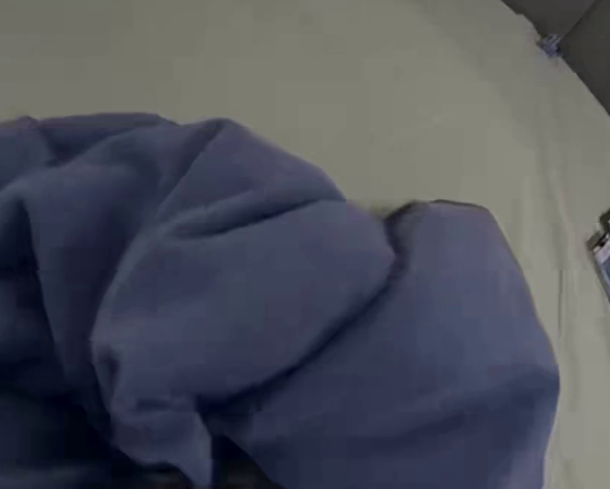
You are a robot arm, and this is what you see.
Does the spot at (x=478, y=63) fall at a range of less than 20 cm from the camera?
No
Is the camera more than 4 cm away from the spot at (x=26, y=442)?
Yes
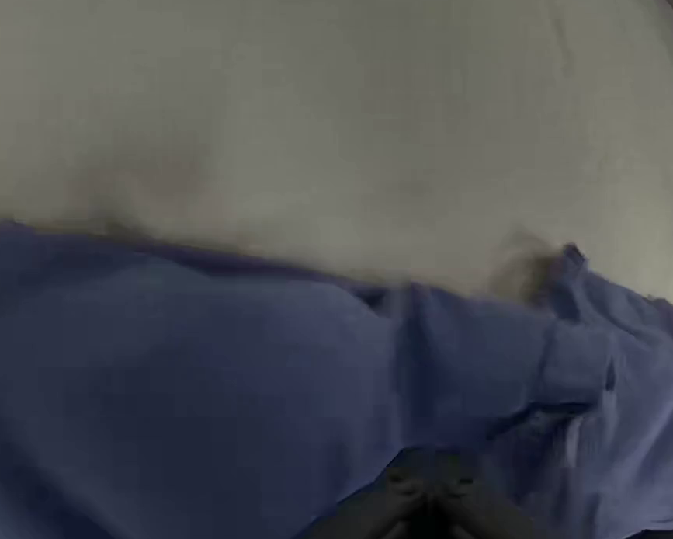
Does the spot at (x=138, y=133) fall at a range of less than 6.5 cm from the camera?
No
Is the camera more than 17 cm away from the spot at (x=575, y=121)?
Yes
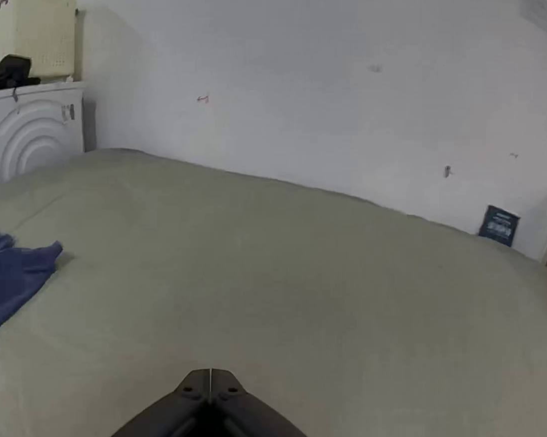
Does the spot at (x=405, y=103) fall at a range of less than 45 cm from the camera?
No
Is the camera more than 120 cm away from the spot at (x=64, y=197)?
No
